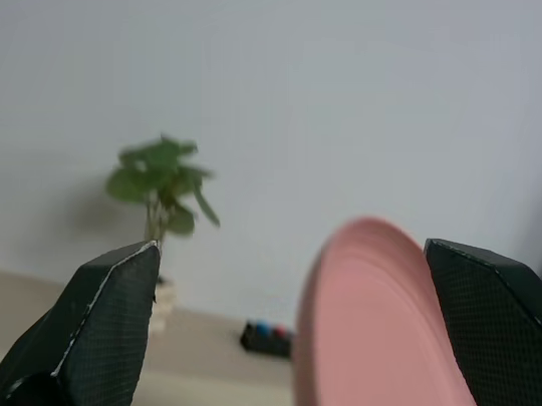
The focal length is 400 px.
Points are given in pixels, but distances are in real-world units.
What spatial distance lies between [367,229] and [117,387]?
7.44 inches

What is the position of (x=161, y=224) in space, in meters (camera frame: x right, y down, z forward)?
(-0.158, 0.030, 0.564)

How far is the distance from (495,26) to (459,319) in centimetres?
92.3

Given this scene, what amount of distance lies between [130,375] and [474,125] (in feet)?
2.995

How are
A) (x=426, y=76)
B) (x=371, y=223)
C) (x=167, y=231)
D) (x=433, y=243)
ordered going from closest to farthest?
(x=433, y=243) < (x=371, y=223) < (x=167, y=231) < (x=426, y=76)

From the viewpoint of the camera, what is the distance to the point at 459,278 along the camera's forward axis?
8.8 cm

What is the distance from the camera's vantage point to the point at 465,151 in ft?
2.792

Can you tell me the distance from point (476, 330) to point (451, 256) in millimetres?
18

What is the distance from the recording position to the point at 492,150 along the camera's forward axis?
34.25 inches

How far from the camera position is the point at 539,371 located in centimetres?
6.2

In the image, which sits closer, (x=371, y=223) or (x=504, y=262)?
(x=504, y=262)

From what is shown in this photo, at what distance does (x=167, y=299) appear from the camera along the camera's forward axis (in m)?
0.565

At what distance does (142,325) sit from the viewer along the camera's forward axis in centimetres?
8.5

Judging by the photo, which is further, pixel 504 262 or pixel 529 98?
pixel 529 98

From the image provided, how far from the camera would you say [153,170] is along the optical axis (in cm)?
51.4

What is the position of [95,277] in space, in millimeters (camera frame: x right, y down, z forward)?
(-32, 13, 70)

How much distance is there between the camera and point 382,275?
0.819 ft

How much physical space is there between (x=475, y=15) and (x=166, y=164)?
0.694 meters

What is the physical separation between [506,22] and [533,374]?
96.2 cm

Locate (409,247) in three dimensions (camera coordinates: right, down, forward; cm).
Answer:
(8.6, 2.8, 25.0)

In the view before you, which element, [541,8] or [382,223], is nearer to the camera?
[382,223]

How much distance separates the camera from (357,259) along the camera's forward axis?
238 mm

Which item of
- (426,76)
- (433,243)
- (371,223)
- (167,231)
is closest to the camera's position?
(433,243)
